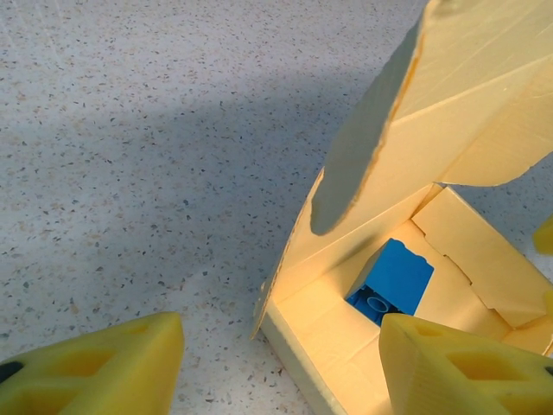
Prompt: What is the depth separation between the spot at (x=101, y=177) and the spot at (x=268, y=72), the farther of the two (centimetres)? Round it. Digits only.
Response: 10

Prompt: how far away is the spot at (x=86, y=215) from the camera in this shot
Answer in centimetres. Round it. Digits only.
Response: 21

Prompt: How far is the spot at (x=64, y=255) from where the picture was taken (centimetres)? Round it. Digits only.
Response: 19

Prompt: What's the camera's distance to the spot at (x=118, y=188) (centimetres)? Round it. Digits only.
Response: 22

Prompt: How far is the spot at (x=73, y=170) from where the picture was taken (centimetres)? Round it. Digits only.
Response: 22

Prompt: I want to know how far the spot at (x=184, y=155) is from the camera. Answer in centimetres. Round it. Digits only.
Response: 25

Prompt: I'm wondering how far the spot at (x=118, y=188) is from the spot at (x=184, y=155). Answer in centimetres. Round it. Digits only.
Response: 5

